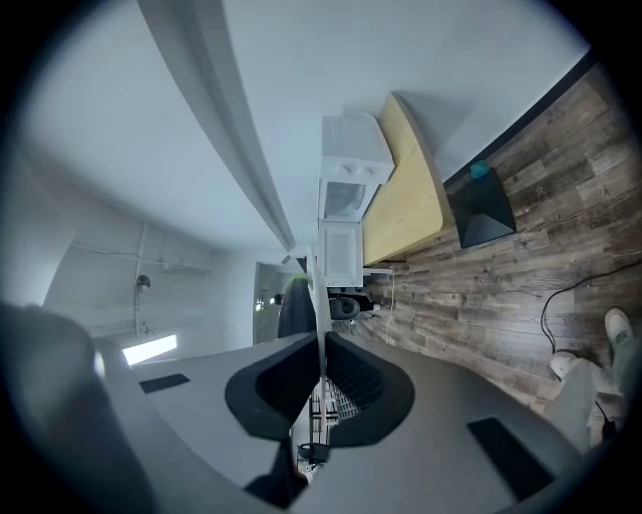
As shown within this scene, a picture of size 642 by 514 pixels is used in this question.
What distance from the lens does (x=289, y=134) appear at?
0.65 meters

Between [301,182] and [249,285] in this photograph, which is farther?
[249,285]

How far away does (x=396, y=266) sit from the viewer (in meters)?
1.75

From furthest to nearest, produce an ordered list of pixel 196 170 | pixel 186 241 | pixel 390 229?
pixel 186 241, pixel 196 170, pixel 390 229

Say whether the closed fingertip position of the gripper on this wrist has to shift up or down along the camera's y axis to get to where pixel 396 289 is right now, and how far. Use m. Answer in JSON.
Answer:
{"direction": "down", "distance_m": 0.345}

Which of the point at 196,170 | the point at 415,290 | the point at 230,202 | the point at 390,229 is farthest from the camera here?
the point at 415,290

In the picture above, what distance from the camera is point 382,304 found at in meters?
2.06

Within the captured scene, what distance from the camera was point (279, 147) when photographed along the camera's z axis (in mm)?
732

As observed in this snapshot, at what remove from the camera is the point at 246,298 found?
2797mm

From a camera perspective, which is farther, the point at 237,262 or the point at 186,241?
the point at 237,262

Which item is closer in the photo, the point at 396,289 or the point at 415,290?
the point at 415,290

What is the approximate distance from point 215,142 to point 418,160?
2.753ft

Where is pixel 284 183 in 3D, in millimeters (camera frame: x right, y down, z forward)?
(-305, -564, 1072)

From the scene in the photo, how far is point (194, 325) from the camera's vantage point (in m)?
2.43

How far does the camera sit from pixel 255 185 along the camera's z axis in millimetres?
1078

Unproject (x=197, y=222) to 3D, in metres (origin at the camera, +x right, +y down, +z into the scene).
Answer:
(-1.398, -0.380, 1.357)

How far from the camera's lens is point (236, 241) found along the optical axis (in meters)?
2.12

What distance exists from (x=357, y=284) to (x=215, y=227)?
1.71 metres

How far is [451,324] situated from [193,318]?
4079 millimetres

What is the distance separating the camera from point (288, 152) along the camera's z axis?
774 millimetres

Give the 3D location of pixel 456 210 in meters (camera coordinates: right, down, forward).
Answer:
(0.947, -0.333, 0.853)

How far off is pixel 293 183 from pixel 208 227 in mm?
1249

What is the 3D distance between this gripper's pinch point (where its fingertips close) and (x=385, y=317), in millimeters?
2166

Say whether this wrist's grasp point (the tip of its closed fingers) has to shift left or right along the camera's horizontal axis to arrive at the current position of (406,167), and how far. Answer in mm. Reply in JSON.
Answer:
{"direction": "right", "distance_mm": 258}

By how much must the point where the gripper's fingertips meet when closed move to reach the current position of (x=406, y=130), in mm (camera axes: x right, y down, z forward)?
(264, -449, 249)

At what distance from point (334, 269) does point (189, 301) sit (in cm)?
317.1

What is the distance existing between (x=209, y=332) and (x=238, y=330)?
2.357 ft
